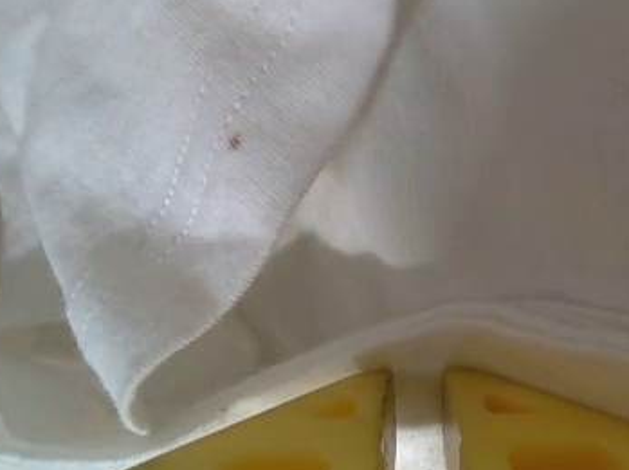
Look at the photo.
**Tell me how the hand must move, in its own frame, to be at the cloth at pixel x=355, y=35. (in centimeters) Just the number. Count left and up and forward as positive.**
(0.7, 4.8, 0.8)

